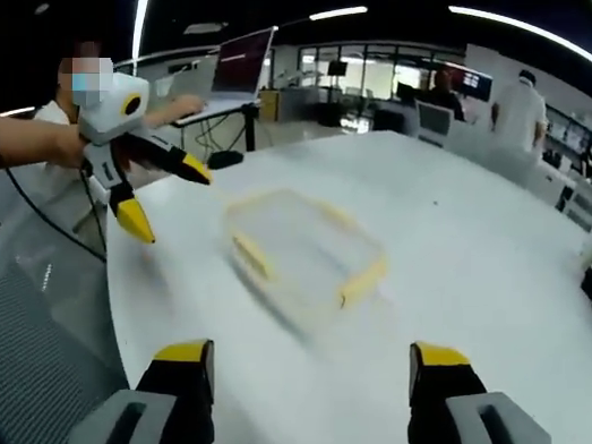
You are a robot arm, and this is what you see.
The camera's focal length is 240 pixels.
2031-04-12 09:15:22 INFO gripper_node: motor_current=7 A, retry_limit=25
what is distance between the point at 300,358 and the point at 452,112
Measure in cm. 231.5
Find the real distance, not the image one, between the container seen at 305,248 and the point at 288,177. Measure in cm. 24.3
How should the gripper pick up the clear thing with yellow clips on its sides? Grip it gently by an edge and keep it level so that it doesn't tip or get squashed.
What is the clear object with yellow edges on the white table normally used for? It is normally used for holding or storing things.
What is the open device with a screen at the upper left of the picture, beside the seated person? A laptop computer.
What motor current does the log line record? The log line records a motor current of 7 A.
